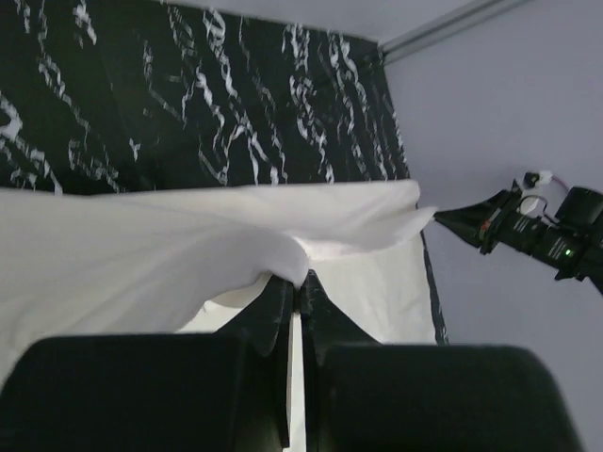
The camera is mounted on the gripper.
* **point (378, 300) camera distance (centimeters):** 55.1
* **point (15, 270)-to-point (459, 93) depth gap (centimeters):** 43.4
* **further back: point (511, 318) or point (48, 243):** point (511, 318)
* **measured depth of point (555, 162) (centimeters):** 60.3
